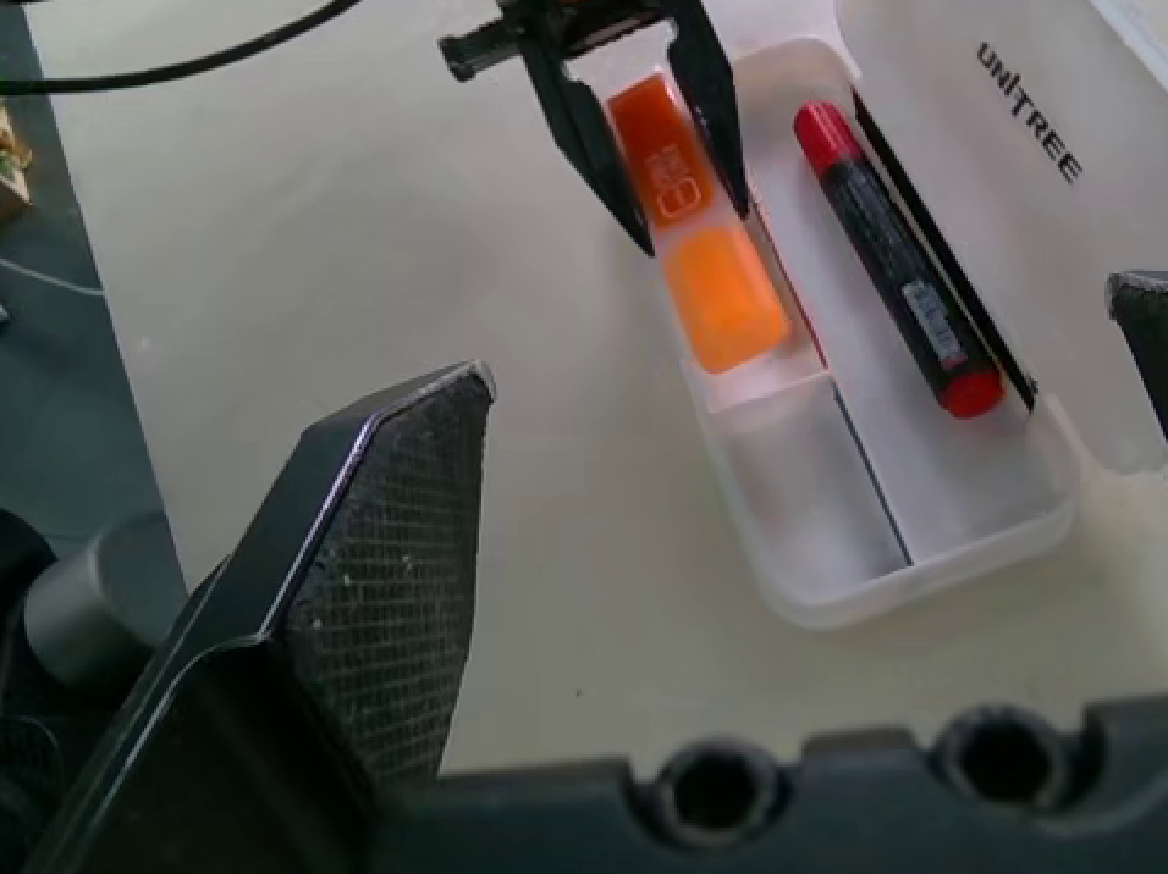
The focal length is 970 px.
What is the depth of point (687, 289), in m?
0.256
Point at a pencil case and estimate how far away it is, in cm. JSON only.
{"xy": [1064, 198], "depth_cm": 23.2}
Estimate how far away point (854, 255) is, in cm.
30.5
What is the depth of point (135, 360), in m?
0.323
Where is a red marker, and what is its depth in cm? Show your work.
Position in the image: (895, 260)
Edges: (867, 274), (920, 243)
Size in the image = √((920 − 867)² + (274 − 243)²) = 61 px
Physical size ≈ 1.8 cm
Distance from the camera = focal length × physical size ÷ size in the image = 970 × 1.8 ÷ 61 = 28.6 cm
